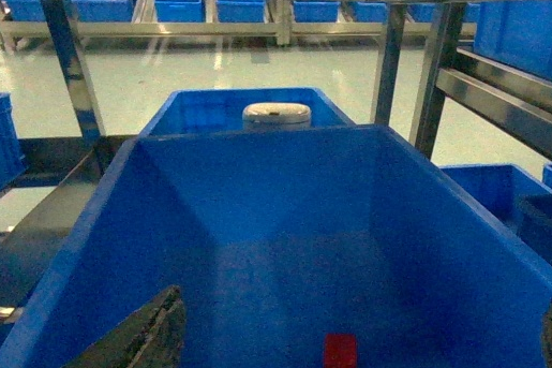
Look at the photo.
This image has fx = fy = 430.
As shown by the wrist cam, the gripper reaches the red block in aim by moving down.
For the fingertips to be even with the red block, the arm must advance 0.214 metres.
